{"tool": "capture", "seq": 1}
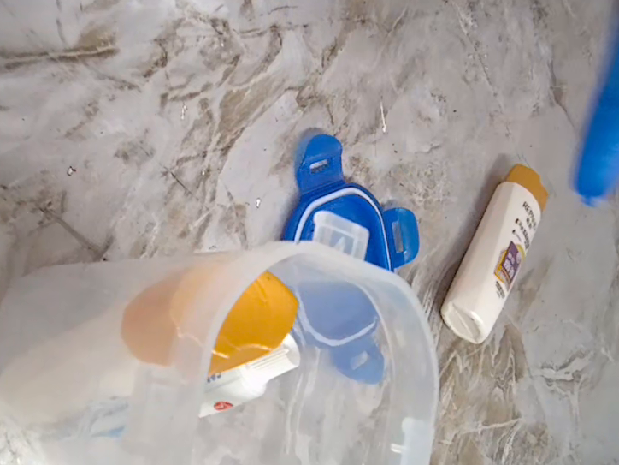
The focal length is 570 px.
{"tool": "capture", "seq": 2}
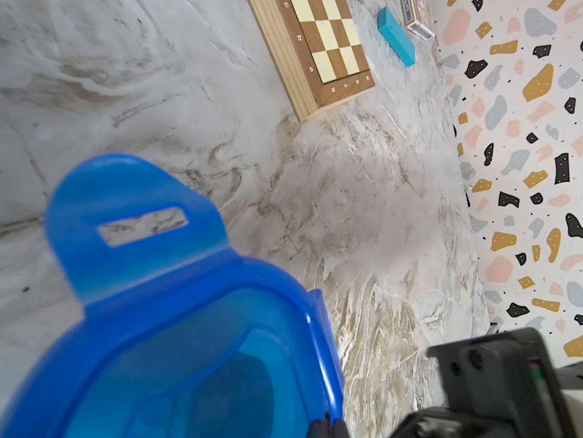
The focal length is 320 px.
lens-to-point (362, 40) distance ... 16 inches
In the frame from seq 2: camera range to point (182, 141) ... 9 inches
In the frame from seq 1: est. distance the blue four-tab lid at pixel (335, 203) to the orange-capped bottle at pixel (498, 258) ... 5 inches
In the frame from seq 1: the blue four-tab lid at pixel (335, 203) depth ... 13 inches
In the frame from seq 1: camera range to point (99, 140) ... 9 inches
